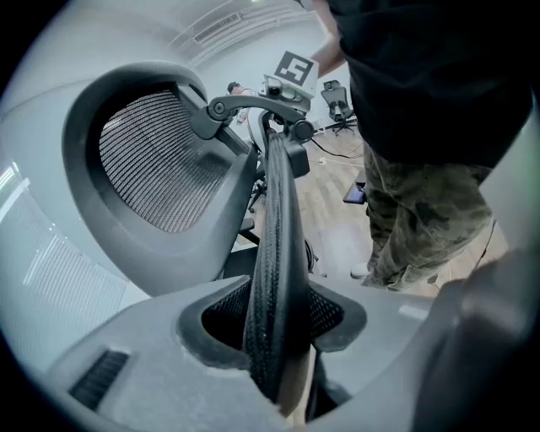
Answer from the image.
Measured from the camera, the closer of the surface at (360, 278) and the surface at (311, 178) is the surface at (360, 278).
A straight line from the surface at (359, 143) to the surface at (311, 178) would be 123 centimetres long.
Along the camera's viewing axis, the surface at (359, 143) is 181 centimetres out.
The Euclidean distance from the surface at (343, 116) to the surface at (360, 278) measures 276 centimetres.
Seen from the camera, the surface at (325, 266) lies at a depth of 93 centimetres.
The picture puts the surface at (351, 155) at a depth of 169 centimetres.
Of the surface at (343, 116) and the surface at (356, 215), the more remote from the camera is the surface at (343, 116).
